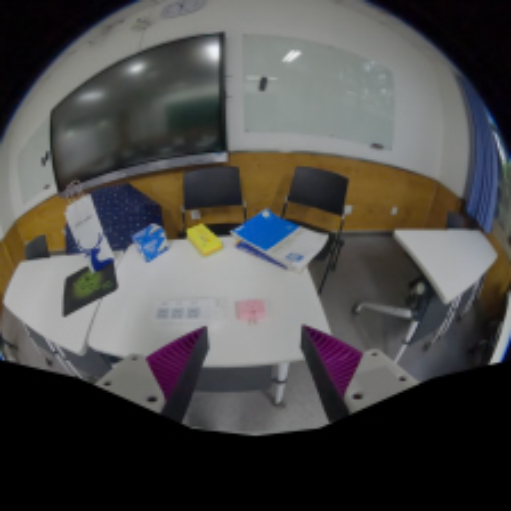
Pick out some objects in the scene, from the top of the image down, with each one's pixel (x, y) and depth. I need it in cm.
1. black chair: [211, 185]; 136.6 cm
2. black chair: [313, 188]; 139.5 cm
3. blue folder: [265, 229]; 77.9 cm
4. yellow box: [199, 236]; 72.9 cm
5. blue and white box: [151, 242]; 65.1 cm
6. blue folder: [245, 247]; 71.1 cm
7. white paper booklet: [297, 249]; 67.9 cm
8. pink sticky note pad: [252, 309]; 50.6 cm

